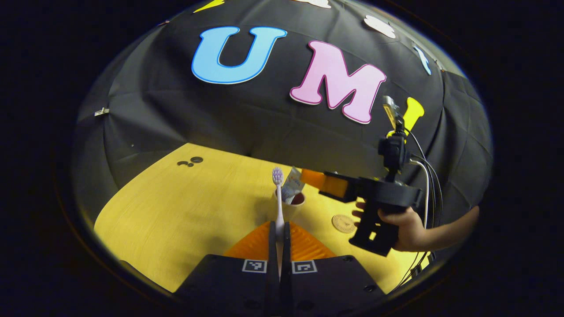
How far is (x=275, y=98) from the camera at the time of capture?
1.464ft

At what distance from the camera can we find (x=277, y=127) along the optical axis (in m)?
0.525

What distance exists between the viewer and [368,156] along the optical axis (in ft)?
2.031

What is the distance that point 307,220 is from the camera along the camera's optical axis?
14.59 inches

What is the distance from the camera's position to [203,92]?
40.3cm

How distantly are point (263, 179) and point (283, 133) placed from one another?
21.6cm

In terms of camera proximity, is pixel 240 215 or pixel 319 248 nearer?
pixel 319 248

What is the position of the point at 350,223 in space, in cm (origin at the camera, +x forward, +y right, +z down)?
(38.7, 22.7, 22.9)

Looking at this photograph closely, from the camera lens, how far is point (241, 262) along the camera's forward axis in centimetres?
6.2

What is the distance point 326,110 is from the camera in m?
0.474

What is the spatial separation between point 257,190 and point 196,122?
0.401 metres

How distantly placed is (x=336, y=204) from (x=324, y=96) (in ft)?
1.478

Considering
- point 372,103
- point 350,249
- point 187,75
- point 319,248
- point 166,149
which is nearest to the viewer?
point 319,248

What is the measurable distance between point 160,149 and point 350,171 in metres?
0.966

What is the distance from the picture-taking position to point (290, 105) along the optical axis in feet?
1.520

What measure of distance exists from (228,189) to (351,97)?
571mm

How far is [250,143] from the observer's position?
0.584m

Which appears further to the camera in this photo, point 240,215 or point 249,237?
point 240,215

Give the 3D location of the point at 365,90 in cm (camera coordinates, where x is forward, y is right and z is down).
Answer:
(40.6, 32.5, -31.5)

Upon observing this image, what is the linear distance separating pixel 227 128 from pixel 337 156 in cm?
50.1

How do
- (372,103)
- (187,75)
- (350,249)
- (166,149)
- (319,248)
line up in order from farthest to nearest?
1. (166,149)
2. (372,103)
3. (187,75)
4. (350,249)
5. (319,248)

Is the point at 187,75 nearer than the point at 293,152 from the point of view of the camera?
Yes

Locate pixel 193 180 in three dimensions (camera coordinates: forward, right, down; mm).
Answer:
(391, -285, 69)
